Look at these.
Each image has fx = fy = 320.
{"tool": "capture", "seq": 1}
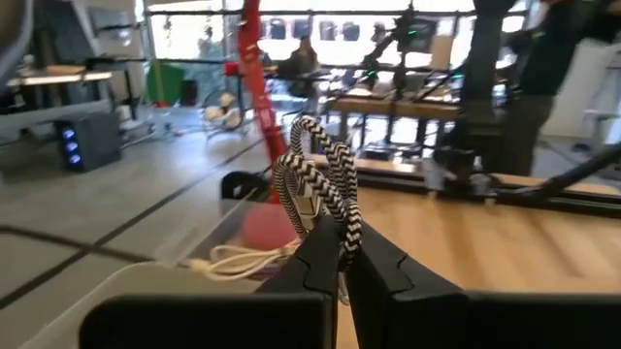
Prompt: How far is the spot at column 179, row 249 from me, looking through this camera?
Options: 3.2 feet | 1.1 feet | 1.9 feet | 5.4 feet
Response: 1.1 feet

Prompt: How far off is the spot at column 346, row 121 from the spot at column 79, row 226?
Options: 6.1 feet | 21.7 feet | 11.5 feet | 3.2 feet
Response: 6.1 feet

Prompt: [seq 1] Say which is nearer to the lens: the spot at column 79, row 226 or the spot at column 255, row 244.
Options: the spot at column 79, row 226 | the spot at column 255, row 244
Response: the spot at column 255, row 244

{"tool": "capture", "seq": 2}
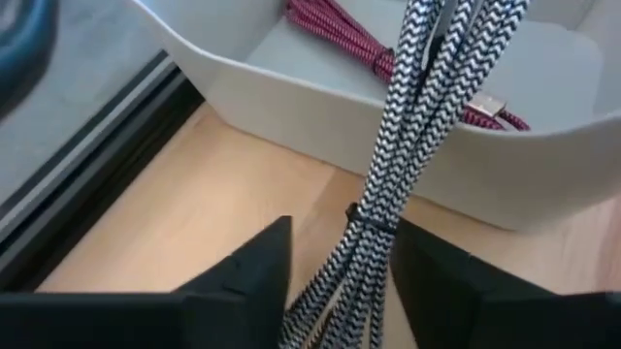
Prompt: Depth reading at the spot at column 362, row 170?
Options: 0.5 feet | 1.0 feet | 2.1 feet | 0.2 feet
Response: 0.5 feet

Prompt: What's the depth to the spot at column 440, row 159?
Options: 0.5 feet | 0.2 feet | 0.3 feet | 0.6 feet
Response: 0.3 feet

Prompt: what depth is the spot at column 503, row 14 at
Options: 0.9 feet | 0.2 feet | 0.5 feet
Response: 0.2 feet

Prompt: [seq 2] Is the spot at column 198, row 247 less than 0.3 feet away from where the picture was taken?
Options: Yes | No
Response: No

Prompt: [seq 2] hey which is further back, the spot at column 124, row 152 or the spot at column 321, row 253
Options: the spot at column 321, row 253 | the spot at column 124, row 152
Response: the spot at column 124, row 152

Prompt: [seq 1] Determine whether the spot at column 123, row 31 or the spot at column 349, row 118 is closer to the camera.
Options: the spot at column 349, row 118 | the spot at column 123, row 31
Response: the spot at column 349, row 118

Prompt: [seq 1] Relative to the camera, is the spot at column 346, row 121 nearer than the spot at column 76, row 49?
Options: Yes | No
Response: Yes

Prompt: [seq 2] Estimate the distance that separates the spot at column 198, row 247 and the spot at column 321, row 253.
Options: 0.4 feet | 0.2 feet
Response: 0.2 feet

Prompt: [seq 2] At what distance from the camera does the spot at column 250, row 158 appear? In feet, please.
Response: 0.5 feet

